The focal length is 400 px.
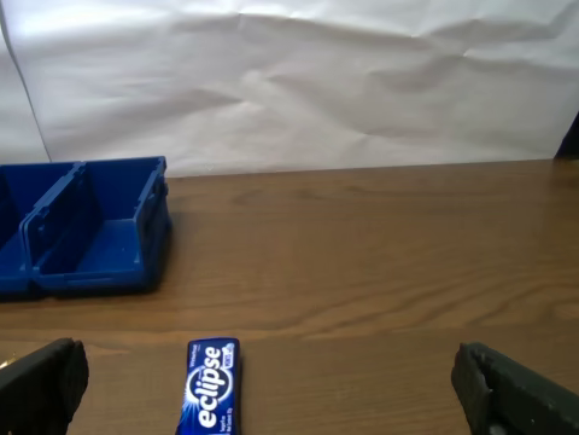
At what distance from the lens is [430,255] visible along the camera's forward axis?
0.430 m

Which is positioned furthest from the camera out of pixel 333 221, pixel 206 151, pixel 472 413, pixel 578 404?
pixel 206 151

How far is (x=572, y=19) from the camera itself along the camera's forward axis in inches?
22.14

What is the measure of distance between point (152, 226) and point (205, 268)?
0.227ft

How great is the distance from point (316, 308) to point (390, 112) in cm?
36.1

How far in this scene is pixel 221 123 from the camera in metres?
0.574

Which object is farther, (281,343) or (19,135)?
(19,135)

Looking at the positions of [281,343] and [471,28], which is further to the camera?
[471,28]

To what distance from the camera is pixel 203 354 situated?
0.924 feet

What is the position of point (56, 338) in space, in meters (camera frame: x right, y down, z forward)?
(-0.197, 0.102, 0.323)

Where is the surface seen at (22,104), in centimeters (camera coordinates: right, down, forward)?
(-36.7, -15.5, 52.7)

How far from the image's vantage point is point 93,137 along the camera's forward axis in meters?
0.561

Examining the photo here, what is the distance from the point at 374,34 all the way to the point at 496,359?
0.534 metres

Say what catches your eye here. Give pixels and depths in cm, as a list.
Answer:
- white sheet (300, 83): 55.8 cm

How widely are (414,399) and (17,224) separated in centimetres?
47.6

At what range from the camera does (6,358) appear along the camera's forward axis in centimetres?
30.4

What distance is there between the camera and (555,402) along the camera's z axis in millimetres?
69

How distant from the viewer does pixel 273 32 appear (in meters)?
0.518
